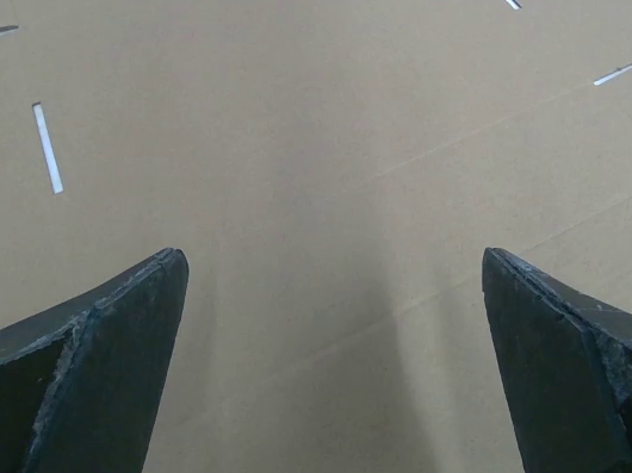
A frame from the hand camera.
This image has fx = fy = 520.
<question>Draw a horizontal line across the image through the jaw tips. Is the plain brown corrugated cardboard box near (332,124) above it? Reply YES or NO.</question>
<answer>YES.</answer>
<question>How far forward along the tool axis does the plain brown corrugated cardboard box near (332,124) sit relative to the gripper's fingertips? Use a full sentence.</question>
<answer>Measured along the approach axis, the fingertips are short of the plain brown corrugated cardboard box near (332,124) by 0.107 m.</answer>
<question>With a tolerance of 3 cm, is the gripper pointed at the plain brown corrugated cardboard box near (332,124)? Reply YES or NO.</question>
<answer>NO</answer>
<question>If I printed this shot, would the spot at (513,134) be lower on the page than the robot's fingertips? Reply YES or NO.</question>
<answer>NO.</answer>
